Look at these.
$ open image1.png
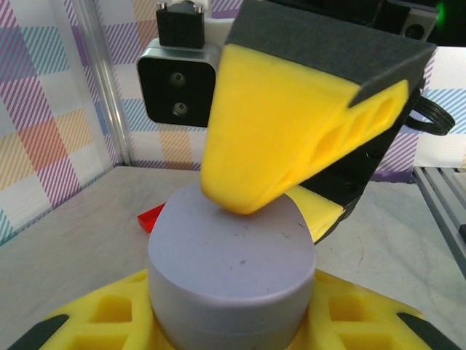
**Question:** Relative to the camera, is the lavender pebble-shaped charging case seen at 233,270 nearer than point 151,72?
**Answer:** yes

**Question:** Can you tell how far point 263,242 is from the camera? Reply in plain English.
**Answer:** Depth: 6.5 cm.

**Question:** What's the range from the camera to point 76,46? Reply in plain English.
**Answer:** Maybe 67.0 cm.

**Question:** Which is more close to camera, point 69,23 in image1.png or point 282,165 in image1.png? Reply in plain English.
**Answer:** Going with point 282,165 in image1.png.

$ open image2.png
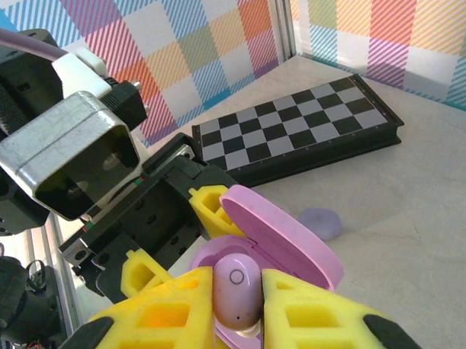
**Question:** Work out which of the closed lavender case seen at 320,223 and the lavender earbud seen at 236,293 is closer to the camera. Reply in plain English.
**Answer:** The lavender earbud is nearer the lens.

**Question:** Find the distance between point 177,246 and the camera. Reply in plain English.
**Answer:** Maybe 19.5 cm.

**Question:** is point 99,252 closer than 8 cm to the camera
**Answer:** no

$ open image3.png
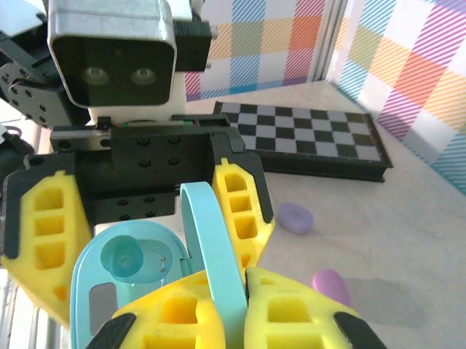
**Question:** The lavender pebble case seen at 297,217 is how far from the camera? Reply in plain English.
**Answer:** I'd say 45.8 cm.

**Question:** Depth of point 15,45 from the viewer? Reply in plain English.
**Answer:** Around 20.3 cm.

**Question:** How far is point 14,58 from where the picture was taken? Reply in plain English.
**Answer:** That's 19.9 cm.

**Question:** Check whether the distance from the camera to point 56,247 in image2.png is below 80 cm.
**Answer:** yes

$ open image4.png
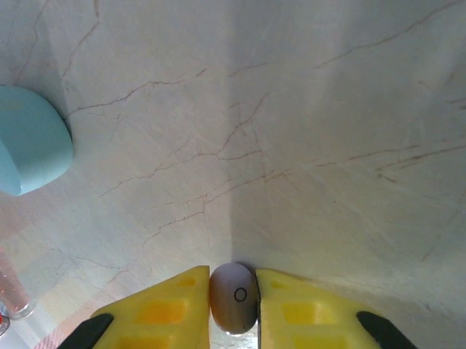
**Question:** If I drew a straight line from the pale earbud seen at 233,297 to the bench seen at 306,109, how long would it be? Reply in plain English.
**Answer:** Approximately 5.7 cm.

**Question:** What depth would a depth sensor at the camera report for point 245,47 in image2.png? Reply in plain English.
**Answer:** Roughly 78.2 cm.

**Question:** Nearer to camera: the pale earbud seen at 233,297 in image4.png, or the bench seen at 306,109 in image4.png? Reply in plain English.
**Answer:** It looks like the bench is nearer.

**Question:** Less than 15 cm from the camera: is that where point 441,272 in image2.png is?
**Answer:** no

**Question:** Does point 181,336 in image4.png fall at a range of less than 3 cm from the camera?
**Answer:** no

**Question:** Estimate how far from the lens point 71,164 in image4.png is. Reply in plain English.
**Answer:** Roughly 12.7 cm from the viewpoint.

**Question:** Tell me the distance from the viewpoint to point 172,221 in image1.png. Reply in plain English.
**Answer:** I'd say 7.0 cm.

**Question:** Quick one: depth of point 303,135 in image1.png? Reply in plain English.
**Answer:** The depth is 6.0 cm.

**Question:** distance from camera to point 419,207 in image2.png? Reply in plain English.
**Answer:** The depth is 42.2 cm.

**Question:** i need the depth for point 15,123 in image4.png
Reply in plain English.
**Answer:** Its depth is about 9.7 cm.

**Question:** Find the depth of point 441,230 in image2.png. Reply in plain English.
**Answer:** 39.2 cm, roughly.

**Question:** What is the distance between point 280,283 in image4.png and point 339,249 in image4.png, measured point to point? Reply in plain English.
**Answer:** About 1.9 cm.

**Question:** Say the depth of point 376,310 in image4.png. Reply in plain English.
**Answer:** About 7.5 cm from the camera.

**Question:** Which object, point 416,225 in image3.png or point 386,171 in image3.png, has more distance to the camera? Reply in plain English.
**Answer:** It's point 386,171 in image3.png.

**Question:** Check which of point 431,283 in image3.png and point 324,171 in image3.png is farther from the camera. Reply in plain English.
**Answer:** Point 324,171 in image3.png is the farther one.

